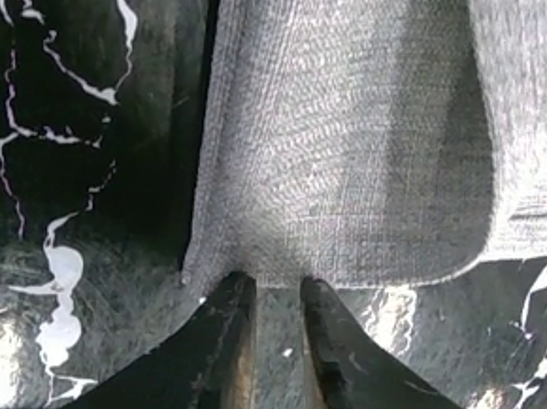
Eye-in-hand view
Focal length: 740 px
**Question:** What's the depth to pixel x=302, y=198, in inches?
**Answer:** 5.7 inches.

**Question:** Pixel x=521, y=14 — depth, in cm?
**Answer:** 13.7 centimetres.

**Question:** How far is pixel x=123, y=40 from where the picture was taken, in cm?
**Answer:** 11.8 centimetres.

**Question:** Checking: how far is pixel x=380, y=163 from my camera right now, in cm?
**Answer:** 14.7 centimetres.

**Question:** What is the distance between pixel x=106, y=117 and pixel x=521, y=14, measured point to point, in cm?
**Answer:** 7.9 centimetres.

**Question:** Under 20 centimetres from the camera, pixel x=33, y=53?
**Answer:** Yes.

